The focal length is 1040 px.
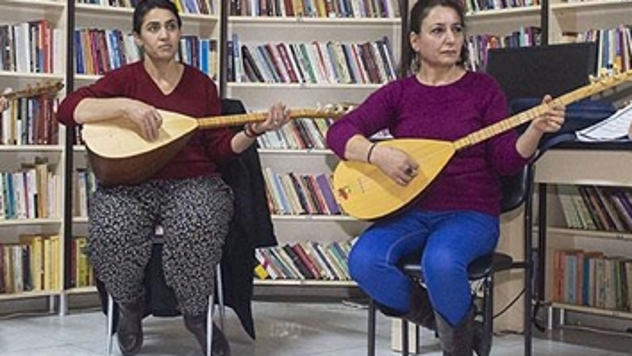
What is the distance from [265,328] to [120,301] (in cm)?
81

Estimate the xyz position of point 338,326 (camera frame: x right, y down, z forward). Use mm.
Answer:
(84, 571, 4034)

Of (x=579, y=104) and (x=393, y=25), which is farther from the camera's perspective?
(x=393, y=25)

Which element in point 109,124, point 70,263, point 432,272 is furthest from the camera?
point 70,263

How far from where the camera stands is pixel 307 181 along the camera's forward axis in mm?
4645

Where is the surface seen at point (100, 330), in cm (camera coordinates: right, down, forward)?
(-81, 57, 387)

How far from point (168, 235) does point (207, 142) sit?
35 centimetres

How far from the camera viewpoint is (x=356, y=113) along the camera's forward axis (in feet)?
10.0

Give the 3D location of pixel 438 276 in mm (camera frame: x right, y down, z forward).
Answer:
(305, 245, 2622)

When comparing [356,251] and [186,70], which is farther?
[186,70]

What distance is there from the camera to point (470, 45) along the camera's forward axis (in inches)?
181

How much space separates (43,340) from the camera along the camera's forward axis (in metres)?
3.63

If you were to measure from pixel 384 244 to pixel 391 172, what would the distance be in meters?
0.19

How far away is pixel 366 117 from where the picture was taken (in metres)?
3.06

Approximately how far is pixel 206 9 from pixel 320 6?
519mm

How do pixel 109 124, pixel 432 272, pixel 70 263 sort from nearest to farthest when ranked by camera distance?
pixel 432 272 < pixel 109 124 < pixel 70 263

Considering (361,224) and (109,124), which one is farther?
(361,224)

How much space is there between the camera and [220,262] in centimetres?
333

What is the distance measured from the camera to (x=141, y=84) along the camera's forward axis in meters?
3.35

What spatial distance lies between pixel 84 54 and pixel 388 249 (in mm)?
2119

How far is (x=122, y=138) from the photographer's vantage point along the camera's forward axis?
3.19 m

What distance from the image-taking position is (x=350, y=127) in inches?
119

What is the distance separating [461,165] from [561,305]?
1.42 meters
